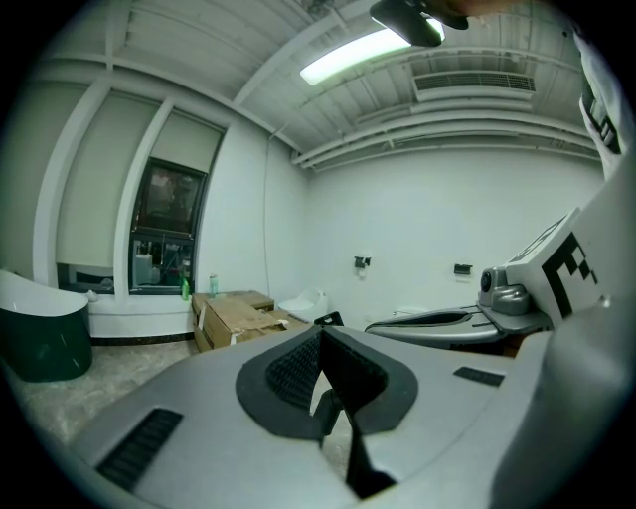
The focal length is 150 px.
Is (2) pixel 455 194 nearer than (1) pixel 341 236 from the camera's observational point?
Yes

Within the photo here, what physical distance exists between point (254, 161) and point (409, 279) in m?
2.410

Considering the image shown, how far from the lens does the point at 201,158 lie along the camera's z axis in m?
1.332

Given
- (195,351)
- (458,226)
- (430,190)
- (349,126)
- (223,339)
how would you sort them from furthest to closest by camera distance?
1. (349,126)
2. (430,190)
3. (458,226)
4. (195,351)
5. (223,339)

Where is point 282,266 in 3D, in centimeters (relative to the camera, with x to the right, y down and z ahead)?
(-55.3, 22.3, 214.1)

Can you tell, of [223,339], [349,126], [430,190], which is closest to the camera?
[223,339]

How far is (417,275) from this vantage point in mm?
1471

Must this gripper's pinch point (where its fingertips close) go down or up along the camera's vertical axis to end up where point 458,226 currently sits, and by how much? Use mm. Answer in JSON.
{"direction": "up", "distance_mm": 323}

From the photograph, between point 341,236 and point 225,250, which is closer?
point 225,250

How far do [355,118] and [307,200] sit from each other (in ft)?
4.725

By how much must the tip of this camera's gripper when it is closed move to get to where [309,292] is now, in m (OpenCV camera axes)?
(-0.157, 0.501, 1.861)

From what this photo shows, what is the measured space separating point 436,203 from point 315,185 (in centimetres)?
182.3

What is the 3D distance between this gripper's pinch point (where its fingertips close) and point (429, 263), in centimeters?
174.6

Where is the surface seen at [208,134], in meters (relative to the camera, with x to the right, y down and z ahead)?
(-1.403, -1.463, 1.320)

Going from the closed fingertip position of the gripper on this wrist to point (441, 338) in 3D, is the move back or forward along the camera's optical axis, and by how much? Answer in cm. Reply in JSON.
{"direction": "back", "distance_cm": 2.9}

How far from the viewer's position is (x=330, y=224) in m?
2.172

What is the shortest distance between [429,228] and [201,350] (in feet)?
8.152

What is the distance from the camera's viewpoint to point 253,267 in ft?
5.899

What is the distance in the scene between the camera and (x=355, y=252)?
1919 mm

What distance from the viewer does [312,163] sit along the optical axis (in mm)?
2198

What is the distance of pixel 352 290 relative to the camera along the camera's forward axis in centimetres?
189.1

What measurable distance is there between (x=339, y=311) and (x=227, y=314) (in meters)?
1.531

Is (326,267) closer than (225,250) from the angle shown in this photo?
No

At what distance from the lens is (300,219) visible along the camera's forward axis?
2.381 meters

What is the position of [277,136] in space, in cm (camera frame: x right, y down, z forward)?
(-61.0, -163.8, 178.5)

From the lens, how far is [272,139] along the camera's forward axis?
189.7 centimetres

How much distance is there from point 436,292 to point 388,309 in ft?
1.899
